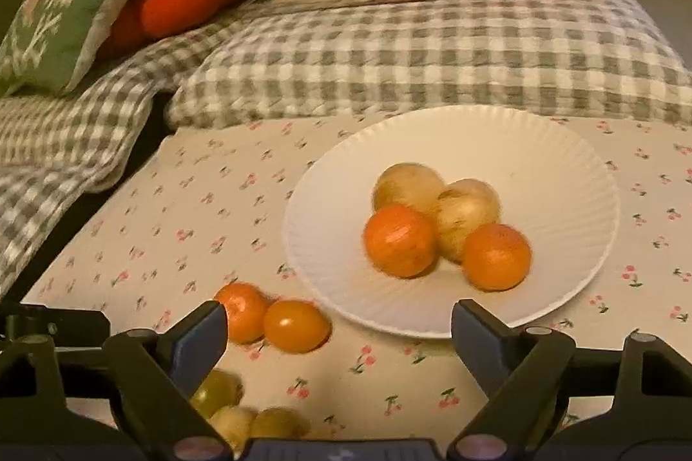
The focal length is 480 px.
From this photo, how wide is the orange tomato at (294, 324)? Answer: 3.8 cm
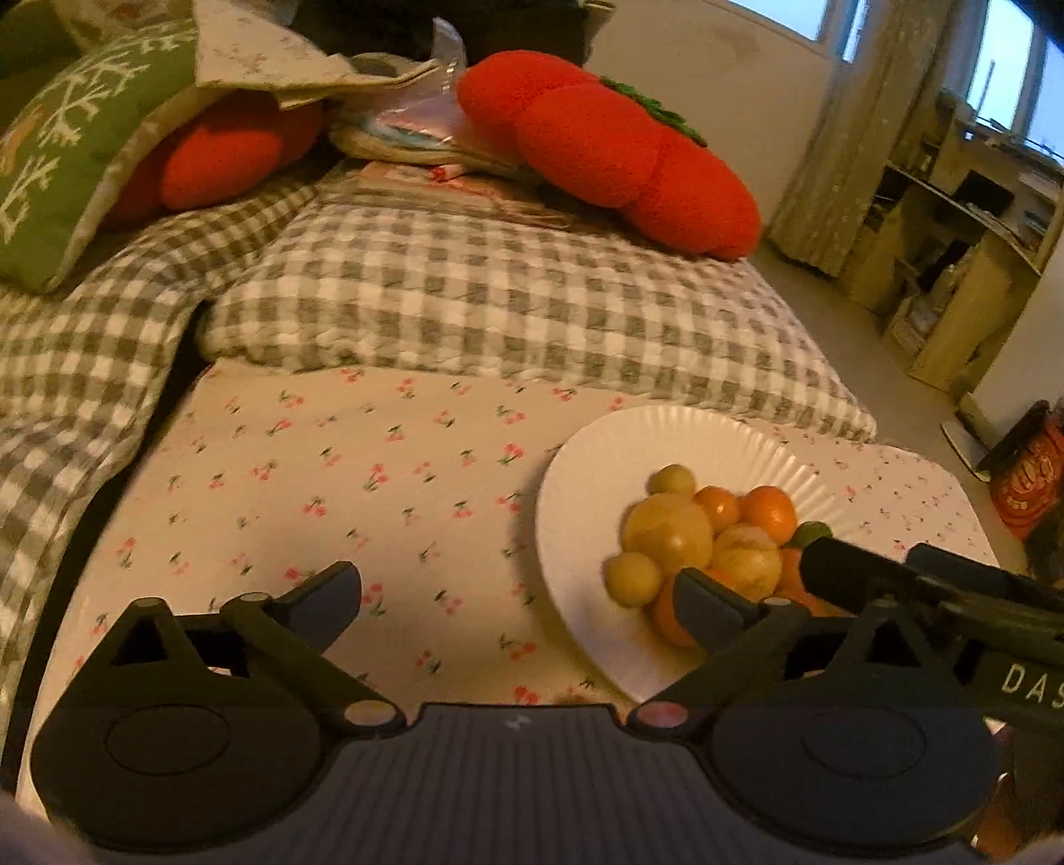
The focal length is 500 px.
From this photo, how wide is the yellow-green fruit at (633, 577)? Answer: 2.6 cm
